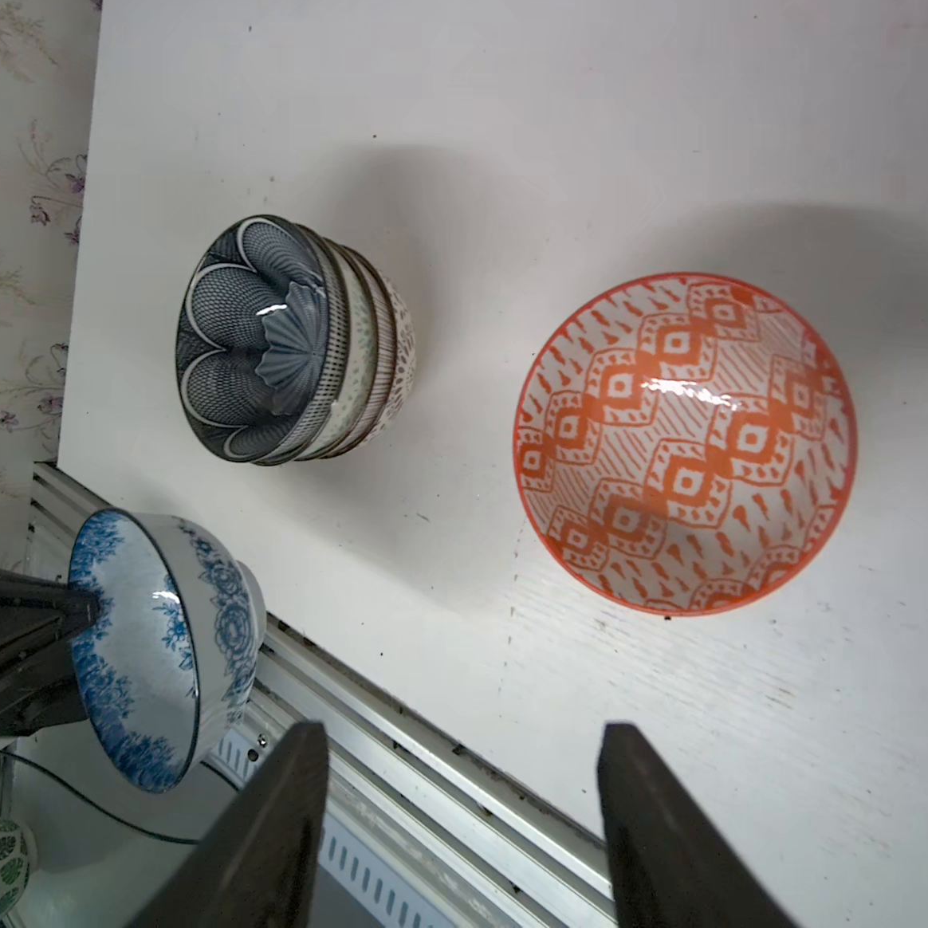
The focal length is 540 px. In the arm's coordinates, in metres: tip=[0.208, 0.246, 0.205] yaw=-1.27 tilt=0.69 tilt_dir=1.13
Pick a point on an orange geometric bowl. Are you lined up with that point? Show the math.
Orange geometric bowl: pixel (683, 411)
Where the gripper would land, going straight down: (630, 583)
Error right in the image ≈ 0.011 m
Error up in the image ≈ 0.063 m
Image right, in the arm's axes = (cos(yaw), sin(yaw)) = (cos(-1.27), sin(-1.27)) = (0.296, -0.955)
Image up, in the arm's axes = (-sin(yaw), cos(yaw)) = (0.955, 0.296)
Move = error right × image right + error up × image up = 0.011 × (0.296, -0.955) + 0.063 × (0.955, 0.296) = (0.063, 0.008) m
New position = tip + move = (0.208, 0.246) + (0.063, 0.008) = (0.271, 0.254) m
Distance to move = √(0.063² + 0.008²) = 0.064 m
Lined up (within 0.02 m)? 0.064 ≥ 0.02, so no
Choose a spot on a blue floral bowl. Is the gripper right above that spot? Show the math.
Blue floral bowl: pixel (264, 304)
Where the gripper would land, going straight down: (630, 583)
Error right in the image ≈ -0.203 m
Error up in the image ≈ 0.122 m
Image right, in the arm's axes = (cos(yaw), sin(yaw)) = (cos(-1.27), sin(-1.27)) = (0.296, -0.955)
Image up, in the arm's axes = (-sin(yaw), cos(yaw)) = (0.955, 0.296)
Move = error right × image right + error up × image up = -0.203 × (0.296, -0.955) + 0.122 × (0.955, 0.296) = (0.056, 0.230) m
New position = tip + move = (0.208, 0.246) + (0.056, 0.230) = (0.264, 0.476) m
Distance to move = √(0.056² + 0.230²) = 0.237 m
Lined up (within 0.02 m)? 0.237 ≥ 0.02, so no
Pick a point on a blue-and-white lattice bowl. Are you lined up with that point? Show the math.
Blue-and-white lattice bowl: pixel (168, 646)
Where the gripper would land, going straight down: (630, 583)
Error right in the image ≈ -0.223 m
Error up in the image ≈ -0.052 m
Image right, in the arm's axes = (cos(yaw), sin(yaw)) = (cos(-1.27), sin(-1.27)) = (0.296, -0.955)
Image up, in the arm's axes = (-sin(yaw), cos(yaw)) = (0.955, 0.296)
Move = error right × image right + error up × image up = -0.223 × (0.296, -0.955) + (-0.052) × (0.955, 0.296) = (-0.116, 0.198) m
New position = tip + move = (0.208, 0.246) + (-0.116, 0.198) = (0.092, 0.444) m
Distance to move = √((-0.116)² + 0.198²) = 0.229 m
Lined up (within 0.02 m)? 0.229 ≥ 0.02, so no
